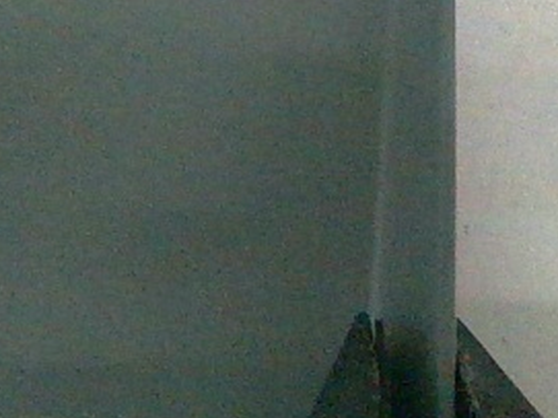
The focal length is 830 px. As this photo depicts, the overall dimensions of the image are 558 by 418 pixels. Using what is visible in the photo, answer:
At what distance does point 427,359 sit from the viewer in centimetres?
9.1

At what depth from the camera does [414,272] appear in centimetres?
10.3

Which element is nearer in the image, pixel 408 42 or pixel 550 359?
pixel 550 359

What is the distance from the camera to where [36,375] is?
0.368 feet

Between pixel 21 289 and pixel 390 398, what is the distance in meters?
0.055

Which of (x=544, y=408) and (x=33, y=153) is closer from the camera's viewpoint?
(x=544, y=408)

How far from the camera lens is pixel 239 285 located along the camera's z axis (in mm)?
116

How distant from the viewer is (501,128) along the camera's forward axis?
127 millimetres

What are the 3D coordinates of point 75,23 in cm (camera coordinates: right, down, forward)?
(-3.5, -3.2, 14.3)

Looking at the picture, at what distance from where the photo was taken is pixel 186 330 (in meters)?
0.113

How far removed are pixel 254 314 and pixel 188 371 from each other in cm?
1.2

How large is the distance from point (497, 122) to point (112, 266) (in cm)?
6.2

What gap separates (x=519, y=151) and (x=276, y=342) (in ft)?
0.155

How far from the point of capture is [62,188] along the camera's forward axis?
0.409 feet

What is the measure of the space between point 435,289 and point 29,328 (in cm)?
5.6

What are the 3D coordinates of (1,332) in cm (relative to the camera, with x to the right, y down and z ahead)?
(-3.8, 1.7, 11.5)

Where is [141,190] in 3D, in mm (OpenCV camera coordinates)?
(-20, -3, 124)

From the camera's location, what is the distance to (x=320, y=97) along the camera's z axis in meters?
0.133

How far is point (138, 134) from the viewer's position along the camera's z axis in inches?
5.07

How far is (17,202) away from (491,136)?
0.072 m

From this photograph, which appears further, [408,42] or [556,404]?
[408,42]
